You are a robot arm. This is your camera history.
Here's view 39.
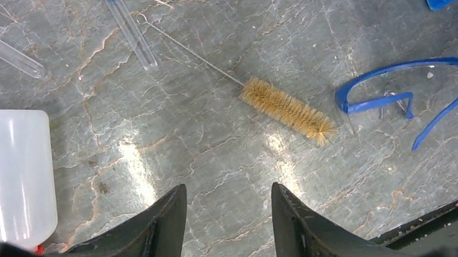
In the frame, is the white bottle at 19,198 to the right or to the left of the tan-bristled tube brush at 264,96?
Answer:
left
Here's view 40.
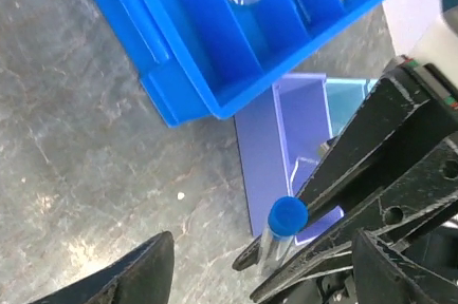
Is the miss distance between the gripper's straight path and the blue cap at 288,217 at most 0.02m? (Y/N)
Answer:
Y
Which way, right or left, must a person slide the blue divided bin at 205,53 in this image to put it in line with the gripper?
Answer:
right
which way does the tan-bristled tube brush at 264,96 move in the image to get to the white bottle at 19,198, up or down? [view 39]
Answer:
down
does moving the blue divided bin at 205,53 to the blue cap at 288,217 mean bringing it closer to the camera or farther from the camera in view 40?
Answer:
closer
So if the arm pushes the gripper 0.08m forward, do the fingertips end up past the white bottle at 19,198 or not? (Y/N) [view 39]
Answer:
Y
